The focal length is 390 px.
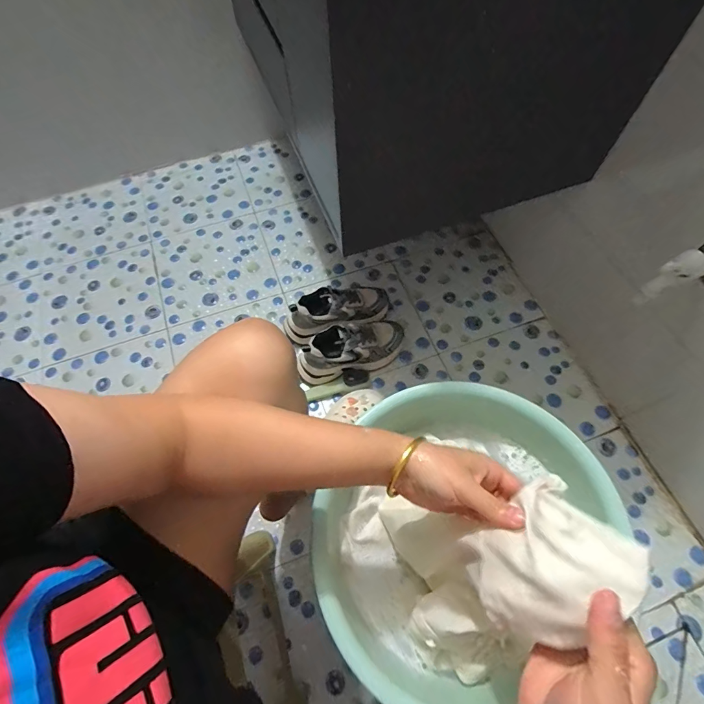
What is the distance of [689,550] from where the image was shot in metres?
0.747

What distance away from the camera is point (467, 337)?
0.948 metres

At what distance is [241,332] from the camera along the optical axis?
380 mm

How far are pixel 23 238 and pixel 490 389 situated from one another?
126.1 cm

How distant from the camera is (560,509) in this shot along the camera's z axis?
267 mm

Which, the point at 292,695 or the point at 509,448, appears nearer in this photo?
the point at 509,448

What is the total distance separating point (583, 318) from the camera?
920 millimetres

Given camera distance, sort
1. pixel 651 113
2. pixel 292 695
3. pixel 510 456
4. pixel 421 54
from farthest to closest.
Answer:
pixel 651 113 > pixel 292 695 > pixel 510 456 > pixel 421 54

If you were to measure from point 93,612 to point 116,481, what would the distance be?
0.226 ft

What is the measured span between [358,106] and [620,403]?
782mm

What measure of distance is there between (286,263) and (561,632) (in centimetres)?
95.2

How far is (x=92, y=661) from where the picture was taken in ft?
0.613

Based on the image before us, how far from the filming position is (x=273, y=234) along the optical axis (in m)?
1.105

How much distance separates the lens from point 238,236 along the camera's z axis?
109.9cm

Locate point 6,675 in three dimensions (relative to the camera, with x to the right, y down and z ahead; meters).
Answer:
(-0.137, 0.128, 0.156)

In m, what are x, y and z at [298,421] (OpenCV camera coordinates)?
(-0.045, 0.058, 0.330)

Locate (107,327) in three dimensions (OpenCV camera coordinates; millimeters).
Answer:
(-600, -62, 963)

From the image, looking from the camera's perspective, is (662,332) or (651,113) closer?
(662,332)

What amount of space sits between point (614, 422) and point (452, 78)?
0.753 metres

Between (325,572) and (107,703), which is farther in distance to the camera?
(325,572)

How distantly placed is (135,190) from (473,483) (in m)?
1.260

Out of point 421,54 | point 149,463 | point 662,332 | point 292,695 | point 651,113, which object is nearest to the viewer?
point 149,463

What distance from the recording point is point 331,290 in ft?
2.889
